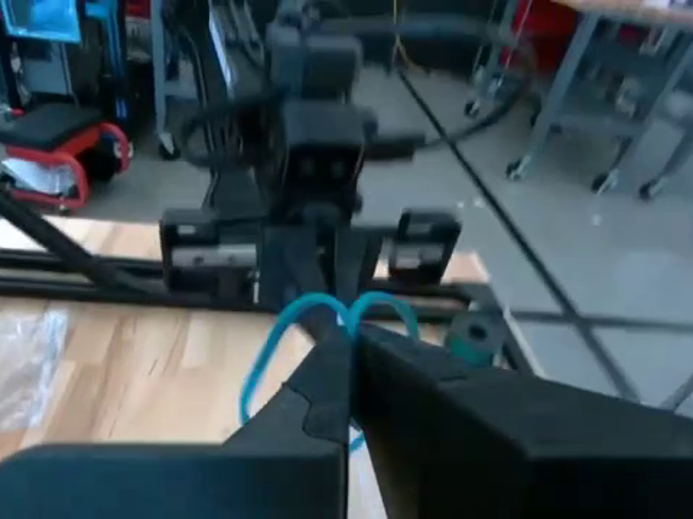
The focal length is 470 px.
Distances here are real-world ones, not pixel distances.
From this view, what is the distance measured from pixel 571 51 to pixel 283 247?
301.2cm

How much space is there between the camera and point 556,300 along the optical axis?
200.8 cm

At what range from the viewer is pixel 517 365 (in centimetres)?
60.1

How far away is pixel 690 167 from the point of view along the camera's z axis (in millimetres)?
3559

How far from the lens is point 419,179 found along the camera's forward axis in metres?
2.743

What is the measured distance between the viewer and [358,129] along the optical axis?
0.264m

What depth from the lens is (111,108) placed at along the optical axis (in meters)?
2.338

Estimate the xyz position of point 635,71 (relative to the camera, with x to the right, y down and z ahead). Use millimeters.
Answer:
(1791, -1174, 3073)

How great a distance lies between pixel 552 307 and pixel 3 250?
1.897 metres

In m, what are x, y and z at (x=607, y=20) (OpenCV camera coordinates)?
(1.673, -1.546, 3.174)

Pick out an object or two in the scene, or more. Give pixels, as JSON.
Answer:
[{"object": "blue band", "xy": [318, 300]}]

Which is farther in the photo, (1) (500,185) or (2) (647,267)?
(1) (500,185)

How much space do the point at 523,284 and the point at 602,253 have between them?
0.630 meters

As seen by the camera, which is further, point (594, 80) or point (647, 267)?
point (594, 80)

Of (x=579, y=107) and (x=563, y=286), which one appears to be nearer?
(x=563, y=286)

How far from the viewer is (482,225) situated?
243.3cm

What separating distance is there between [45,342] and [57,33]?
207.7 centimetres

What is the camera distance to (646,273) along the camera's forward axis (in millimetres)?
2330
